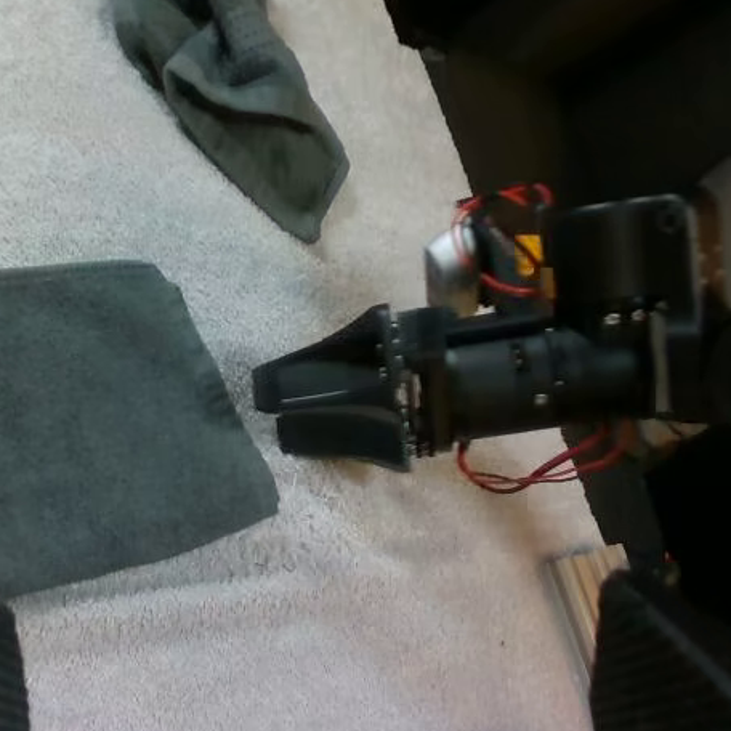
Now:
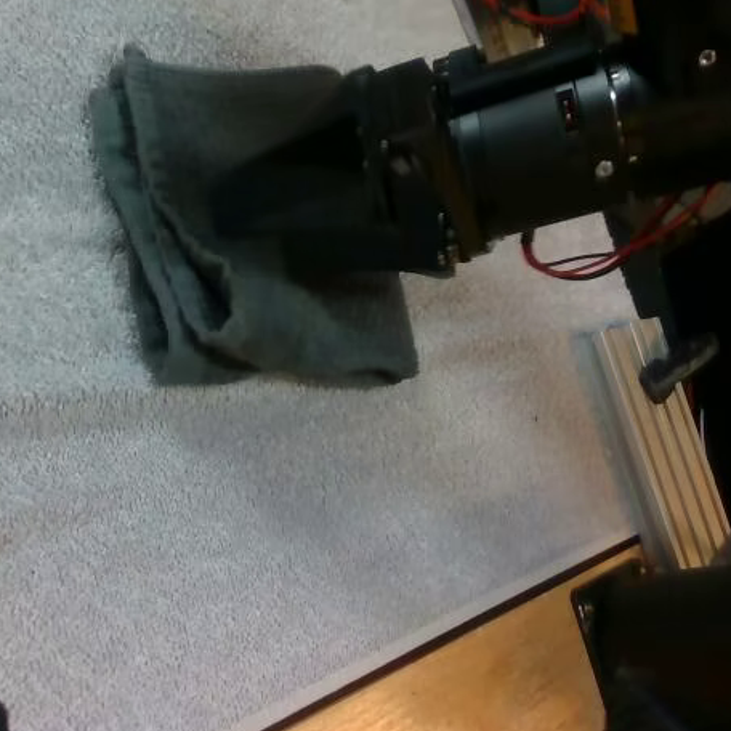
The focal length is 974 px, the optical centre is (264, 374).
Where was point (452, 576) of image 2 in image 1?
out of view
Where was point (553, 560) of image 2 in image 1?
out of view
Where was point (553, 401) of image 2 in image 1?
[520, 626]
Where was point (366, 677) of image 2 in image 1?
out of view
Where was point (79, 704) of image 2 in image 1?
out of view
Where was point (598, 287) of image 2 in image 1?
[563, 516]
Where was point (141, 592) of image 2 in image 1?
out of view
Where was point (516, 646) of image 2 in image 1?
out of view
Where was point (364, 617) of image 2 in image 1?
out of view
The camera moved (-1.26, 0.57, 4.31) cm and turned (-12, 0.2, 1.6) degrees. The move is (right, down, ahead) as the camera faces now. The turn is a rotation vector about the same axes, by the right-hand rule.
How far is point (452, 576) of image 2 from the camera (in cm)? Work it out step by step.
Match in image 1: out of view, so can't triangulate
Depth by eye ≈ 46.5 cm
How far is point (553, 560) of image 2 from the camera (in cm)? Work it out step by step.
Match in image 1: out of view, so can't triangulate
Depth by eye ≈ 52.8 cm
